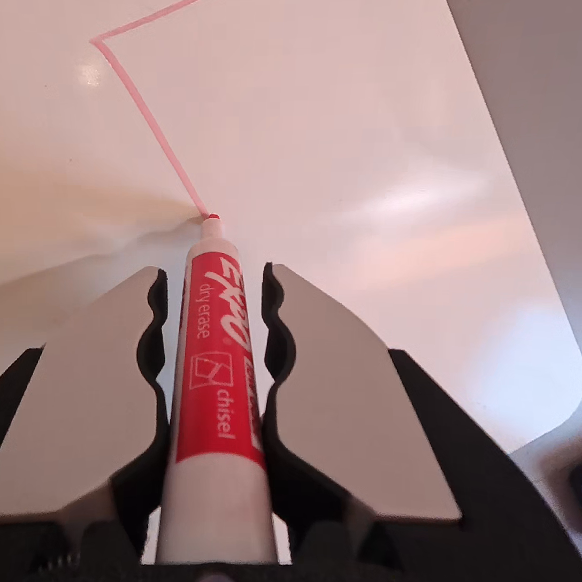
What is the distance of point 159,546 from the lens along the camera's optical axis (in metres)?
0.06

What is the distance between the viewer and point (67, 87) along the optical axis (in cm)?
13.5

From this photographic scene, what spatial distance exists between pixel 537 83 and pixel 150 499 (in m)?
0.19

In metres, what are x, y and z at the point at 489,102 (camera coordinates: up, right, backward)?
(0.070, 0.070, -0.178)

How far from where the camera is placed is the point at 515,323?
0.20 metres

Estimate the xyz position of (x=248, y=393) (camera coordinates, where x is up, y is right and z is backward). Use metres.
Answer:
(-0.020, -0.010, -0.084)

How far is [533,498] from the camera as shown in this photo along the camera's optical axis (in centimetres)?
7.2

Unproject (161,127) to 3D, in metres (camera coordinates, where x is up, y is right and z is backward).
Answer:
(0.057, -0.047, -0.146)

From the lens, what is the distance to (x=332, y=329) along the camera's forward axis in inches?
4.04

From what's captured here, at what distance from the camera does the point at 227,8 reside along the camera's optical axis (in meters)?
0.14

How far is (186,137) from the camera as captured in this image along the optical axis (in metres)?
0.15

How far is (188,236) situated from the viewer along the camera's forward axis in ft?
0.51

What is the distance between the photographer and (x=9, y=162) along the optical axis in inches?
5.27
